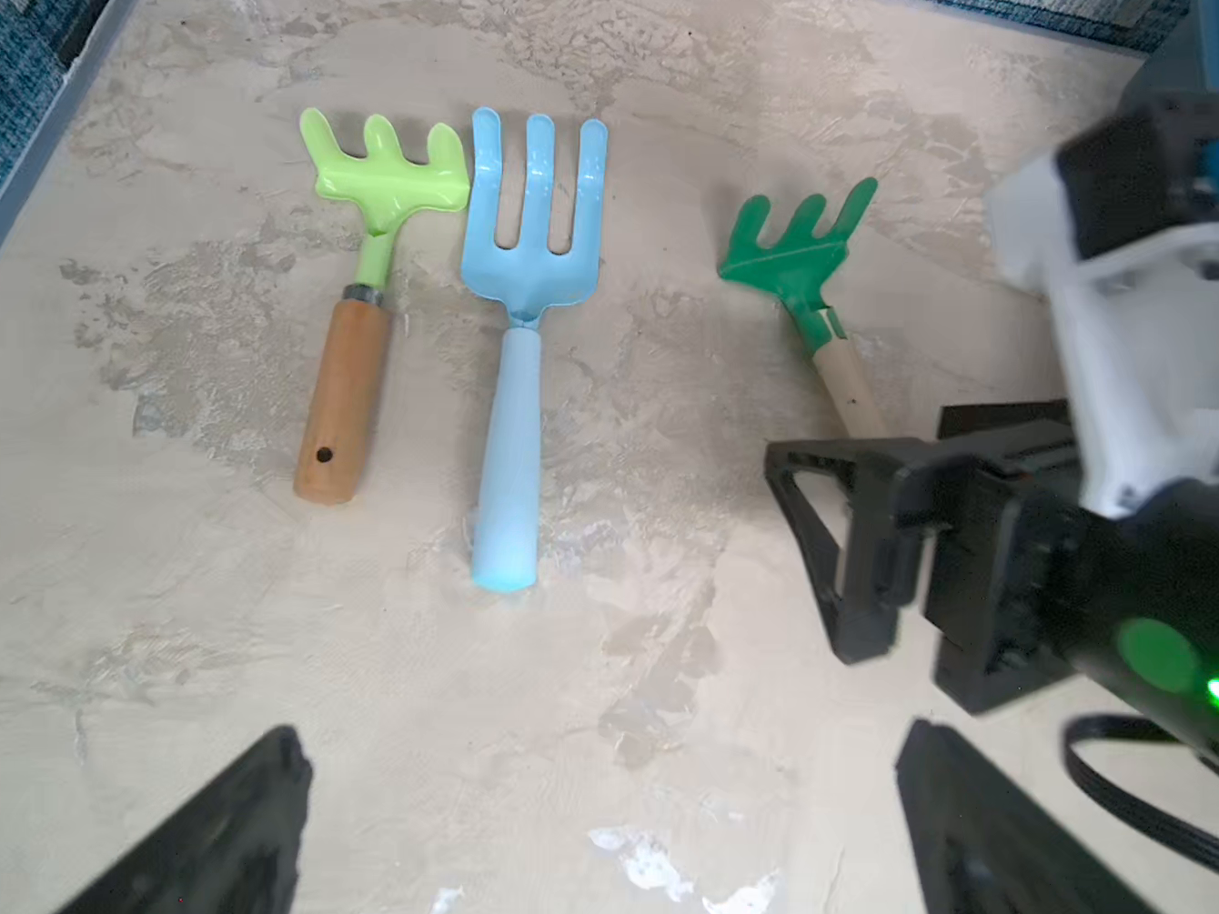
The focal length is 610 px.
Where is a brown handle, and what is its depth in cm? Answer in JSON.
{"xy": [341, 412], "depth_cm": 24.7}
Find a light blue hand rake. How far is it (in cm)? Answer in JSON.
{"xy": [535, 279], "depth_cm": 28.4}
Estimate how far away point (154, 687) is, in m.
0.229
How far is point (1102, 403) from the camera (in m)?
0.144
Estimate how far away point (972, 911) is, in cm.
8.1
